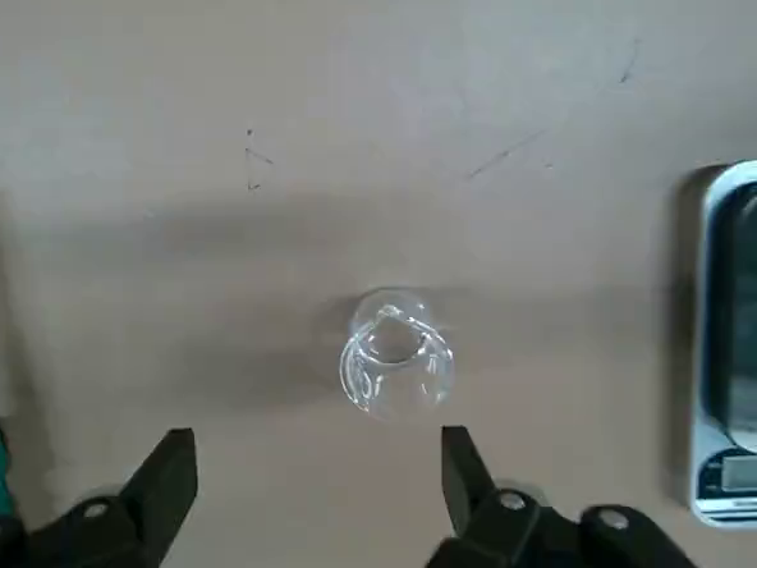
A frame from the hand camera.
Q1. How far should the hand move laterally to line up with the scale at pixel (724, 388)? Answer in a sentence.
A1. Relative to the jaws, the side-to-side position of the scale at pixel (724, 388) is 7.7 inches right.

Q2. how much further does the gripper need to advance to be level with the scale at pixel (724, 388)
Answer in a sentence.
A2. Counting only the direction the gripper points, the scale at pixel (724, 388) is ahead of the jaw tips by 3.5 inches.

